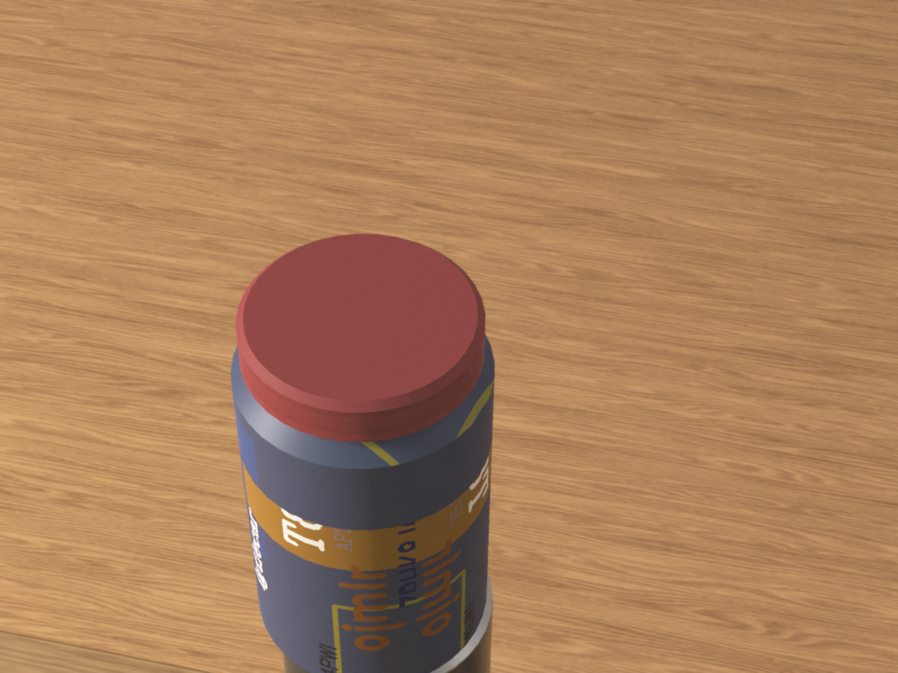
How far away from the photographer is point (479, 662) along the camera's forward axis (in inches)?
20.92

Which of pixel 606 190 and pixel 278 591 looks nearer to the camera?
pixel 278 591

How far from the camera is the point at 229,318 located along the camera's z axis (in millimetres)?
1810

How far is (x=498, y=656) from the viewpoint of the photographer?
1.52 m

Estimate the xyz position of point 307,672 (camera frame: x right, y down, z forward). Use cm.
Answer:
(-4.3, 10.1, 52.2)

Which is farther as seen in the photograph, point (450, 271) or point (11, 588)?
point (11, 588)

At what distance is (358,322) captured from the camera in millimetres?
436

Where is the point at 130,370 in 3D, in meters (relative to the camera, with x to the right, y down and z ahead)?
(-0.323, 0.035, 1.759)

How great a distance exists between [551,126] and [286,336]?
5.333ft

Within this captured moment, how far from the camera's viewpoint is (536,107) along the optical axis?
2056mm

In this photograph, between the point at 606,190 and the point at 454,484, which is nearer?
the point at 454,484

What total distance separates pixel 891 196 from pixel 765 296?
22.8 centimetres

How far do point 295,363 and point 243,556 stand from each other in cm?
119.8

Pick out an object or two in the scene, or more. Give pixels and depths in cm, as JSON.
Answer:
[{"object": "jar", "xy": [366, 452], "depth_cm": 42.9}]

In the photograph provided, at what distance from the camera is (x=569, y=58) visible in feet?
6.96

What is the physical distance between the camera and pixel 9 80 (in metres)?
2.09

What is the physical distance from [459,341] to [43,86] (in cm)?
174.4

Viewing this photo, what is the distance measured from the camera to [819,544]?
1.61 m
